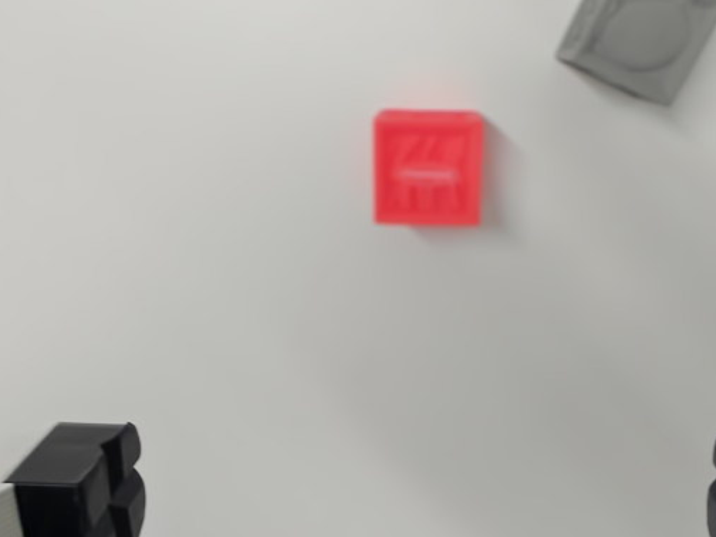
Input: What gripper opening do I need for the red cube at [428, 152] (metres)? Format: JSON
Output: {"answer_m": 0.052}
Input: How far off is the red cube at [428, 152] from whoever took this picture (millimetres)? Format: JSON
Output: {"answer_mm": 353}
